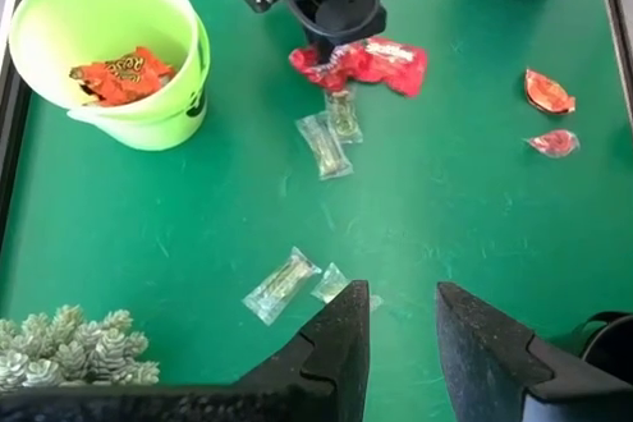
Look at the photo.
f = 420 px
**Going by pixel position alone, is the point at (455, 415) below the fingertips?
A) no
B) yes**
B) yes

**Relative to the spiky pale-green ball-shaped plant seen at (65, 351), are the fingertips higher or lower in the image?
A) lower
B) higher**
B) higher

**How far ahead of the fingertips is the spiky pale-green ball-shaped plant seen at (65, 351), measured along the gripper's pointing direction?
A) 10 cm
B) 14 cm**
B) 14 cm

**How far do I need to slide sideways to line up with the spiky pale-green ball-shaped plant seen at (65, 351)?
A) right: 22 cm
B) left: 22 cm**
B) left: 22 cm

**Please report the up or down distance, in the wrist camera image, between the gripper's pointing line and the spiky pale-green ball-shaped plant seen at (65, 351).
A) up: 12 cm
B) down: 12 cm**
B) down: 12 cm

